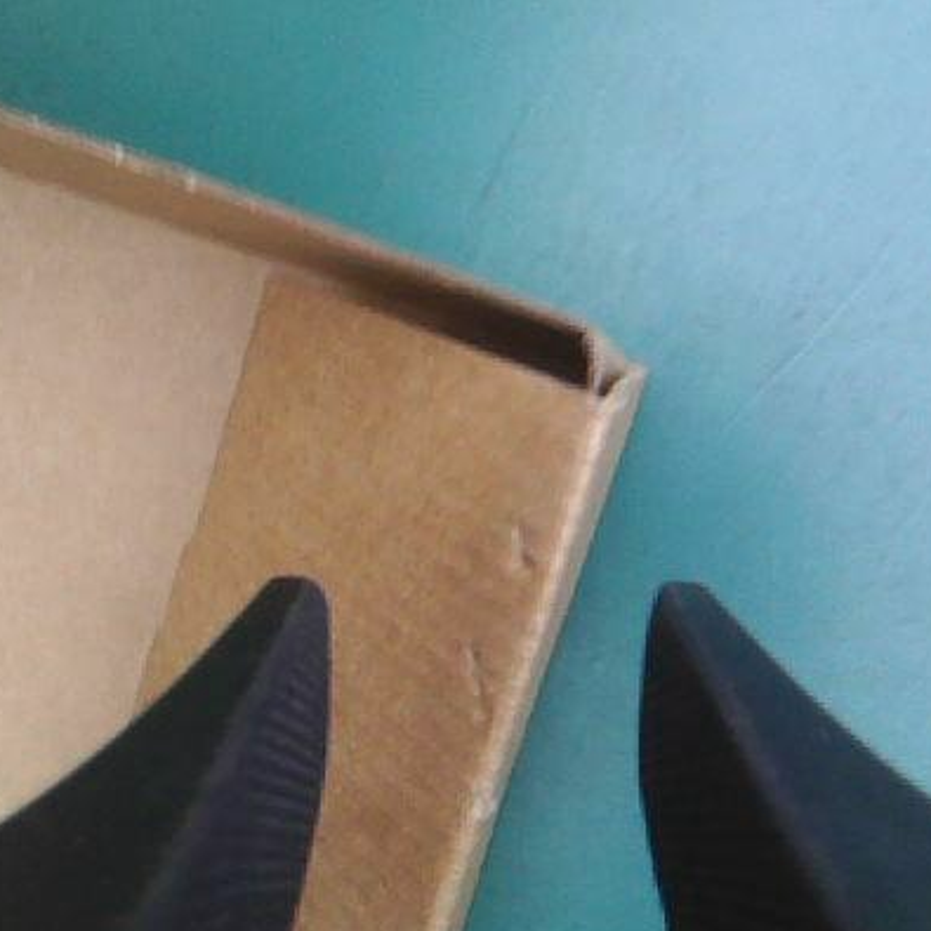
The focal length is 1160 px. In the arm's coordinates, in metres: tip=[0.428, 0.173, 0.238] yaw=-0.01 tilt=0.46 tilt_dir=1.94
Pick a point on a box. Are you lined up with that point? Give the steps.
Box: at (57, 390)
Going straight down, the gripper lands at: (593, 537)
Offset right in the picture ≈ -0.134 m
Offset up in the picture ≈ 0.033 m
Picture right, in the arm's axes = (cos(yaw), sin(yaw)) = (cos(-0.01), sin(-0.01)) = (1.000, -0.010)
Picture up, in the arm's axes = (-sin(yaw), cos(yaw)) = (0.010, 1.000)
Move = offset right × picture right + offset up × picture up = -0.134 × (1.000, -0.010) + 0.033 × (0.010, 1.000) = (-0.134, 0.034) m
New position = tip + move = (0.428, 0.173) + (-0.134, 0.034) = (0.294, 0.207) m
Distance to move = √((-0.134)² + 0.034²) = 0.138 m
Lined up (within 0.02 m)? 0.138 ≥ 0.02, so no
